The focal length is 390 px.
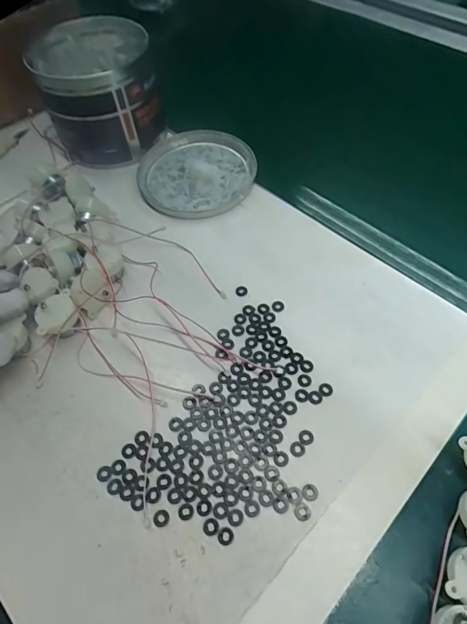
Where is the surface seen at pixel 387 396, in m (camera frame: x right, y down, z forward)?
(0.117, 0.063, 0.296)

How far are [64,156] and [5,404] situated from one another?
0.290 meters

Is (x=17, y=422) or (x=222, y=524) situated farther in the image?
(x=17, y=422)

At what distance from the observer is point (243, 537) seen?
25.4cm

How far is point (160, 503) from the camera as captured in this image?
0.872 feet

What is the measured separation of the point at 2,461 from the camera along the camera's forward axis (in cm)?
28.8

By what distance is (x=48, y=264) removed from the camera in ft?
1.168

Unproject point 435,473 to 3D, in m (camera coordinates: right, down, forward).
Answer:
(0.138, 0.110, 0.268)

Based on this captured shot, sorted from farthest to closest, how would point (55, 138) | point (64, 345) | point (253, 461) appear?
1. point (55, 138)
2. point (64, 345)
3. point (253, 461)

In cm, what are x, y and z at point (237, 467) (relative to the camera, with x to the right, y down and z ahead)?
(0.3, 11.0, 27.6)

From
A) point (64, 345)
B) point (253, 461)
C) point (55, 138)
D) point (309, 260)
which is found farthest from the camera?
point (55, 138)

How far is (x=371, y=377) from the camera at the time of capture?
0.304 metres

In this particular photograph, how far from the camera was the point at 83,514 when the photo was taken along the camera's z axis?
263mm

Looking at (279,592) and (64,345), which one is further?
(64,345)

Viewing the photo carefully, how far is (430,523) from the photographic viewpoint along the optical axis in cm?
25.3

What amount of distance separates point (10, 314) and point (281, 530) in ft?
0.842

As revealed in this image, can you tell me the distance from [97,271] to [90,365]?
81 mm

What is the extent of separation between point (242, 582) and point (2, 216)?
0.392 meters

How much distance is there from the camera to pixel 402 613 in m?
0.231

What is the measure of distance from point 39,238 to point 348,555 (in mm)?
353

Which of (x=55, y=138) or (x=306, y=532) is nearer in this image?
(x=306, y=532)

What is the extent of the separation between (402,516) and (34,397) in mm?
280

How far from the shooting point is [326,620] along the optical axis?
229 mm
